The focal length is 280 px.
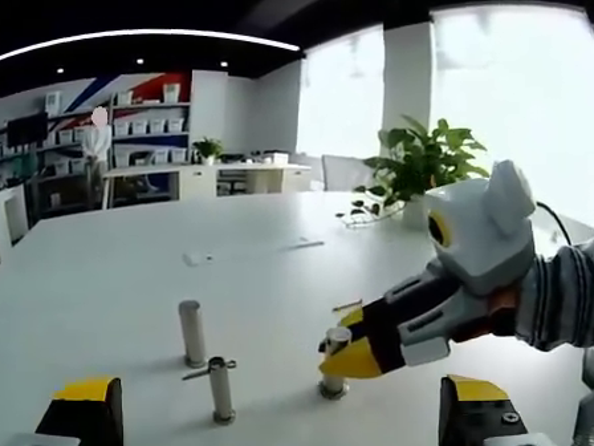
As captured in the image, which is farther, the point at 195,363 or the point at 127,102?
the point at 127,102

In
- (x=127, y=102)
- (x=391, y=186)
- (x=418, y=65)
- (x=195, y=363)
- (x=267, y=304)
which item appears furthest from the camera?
(x=127, y=102)

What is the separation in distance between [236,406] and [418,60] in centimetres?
316.5

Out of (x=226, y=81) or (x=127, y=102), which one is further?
(x=226, y=81)

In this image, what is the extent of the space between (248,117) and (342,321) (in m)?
5.77

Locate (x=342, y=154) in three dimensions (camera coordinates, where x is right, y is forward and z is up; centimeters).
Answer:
(61.8, 367.2, 92.2)

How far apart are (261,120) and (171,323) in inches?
217.88

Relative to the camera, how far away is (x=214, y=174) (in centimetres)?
287.9

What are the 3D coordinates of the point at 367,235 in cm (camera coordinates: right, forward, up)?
(18.4, 71.3, -3.0)

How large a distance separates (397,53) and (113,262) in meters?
3.24

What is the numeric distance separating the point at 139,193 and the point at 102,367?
445.1cm

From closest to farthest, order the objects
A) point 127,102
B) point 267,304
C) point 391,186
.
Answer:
point 267,304, point 391,186, point 127,102

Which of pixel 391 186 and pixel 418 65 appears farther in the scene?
pixel 418 65

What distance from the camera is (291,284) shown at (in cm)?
41.5

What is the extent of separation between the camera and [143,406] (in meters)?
0.17

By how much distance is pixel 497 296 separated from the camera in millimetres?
147

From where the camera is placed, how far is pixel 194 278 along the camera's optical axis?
1.335 ft

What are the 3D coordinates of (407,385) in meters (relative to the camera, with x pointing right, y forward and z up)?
(0.111, 0.223, -0.152)

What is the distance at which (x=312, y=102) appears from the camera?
13.496 ft

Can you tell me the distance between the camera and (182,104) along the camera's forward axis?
180.66 inches

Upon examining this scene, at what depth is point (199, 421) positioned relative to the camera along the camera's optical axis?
0.17 meters

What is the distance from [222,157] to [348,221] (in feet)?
10.54

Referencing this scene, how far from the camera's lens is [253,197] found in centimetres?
112.7
